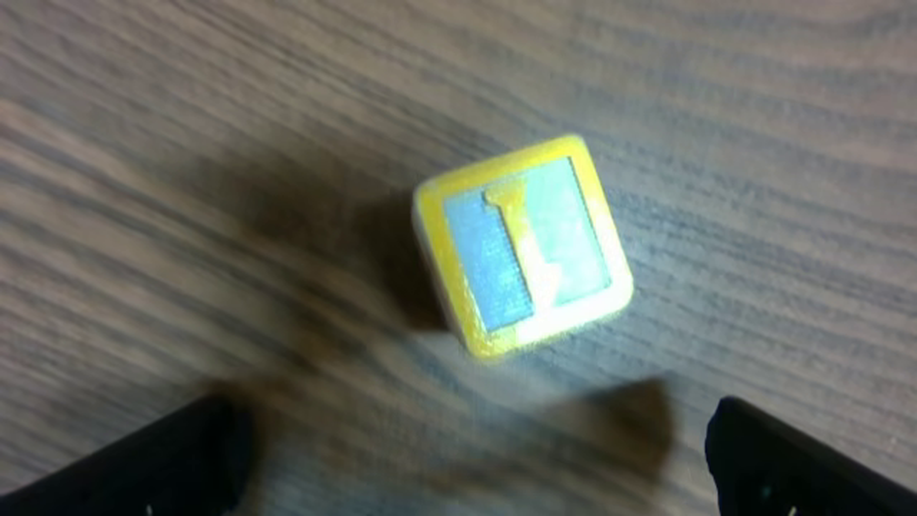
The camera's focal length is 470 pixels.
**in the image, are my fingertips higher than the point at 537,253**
No.

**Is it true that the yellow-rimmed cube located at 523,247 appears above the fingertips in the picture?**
Yes.

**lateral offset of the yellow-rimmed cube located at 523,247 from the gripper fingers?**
Looks like 0.011 metres right.

